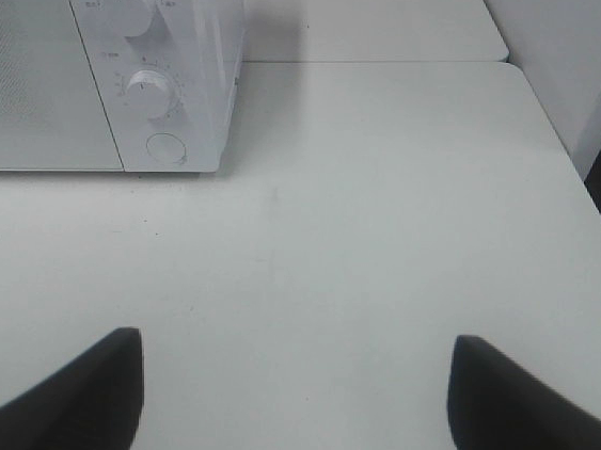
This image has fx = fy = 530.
### Would a 1 cm slot accommodate the round button widthwise? True or false?
false

### How distant is the round button near [165, 149] from the white microwave near [208, 58]? Answer in centimetres. Leave out the unit.
9.5

